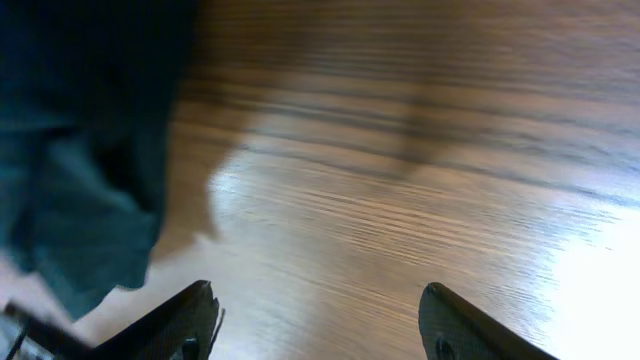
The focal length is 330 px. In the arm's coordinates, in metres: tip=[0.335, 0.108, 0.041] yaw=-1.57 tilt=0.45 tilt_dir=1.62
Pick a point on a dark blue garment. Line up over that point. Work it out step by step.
Dark blue garment: at (92, 53)
Going straight down, the gripper lands at: (370, 214)
Offset right in the image ≈ -0.098 m
Offset up in the image ≈ 0.063 m
Image right, in the arm's axes = (cos(yaw), sin(yaw)) = (cos(-1.57), sin(-1.57)) = (0.001, -1.000)
Image up, in the arm's axes = (-sin(yaw), cos(yaw)) = (1.000, 0.001)
Move = offset right × image right + offset up × image up = -0.098 × (0.001, -1.000) + 0.063 × (1.000, 0.001) = (0.063, 0.098) m
Target = tip + move = (0.335, 0.108) + (0.063, 0.098) = (0.398, 0.206) m
Distance to move = √(0.063² + 0.098²) = 0.117 m
Lined up already (within 0.02 m)? 0.117 ≥ 0.02, so no
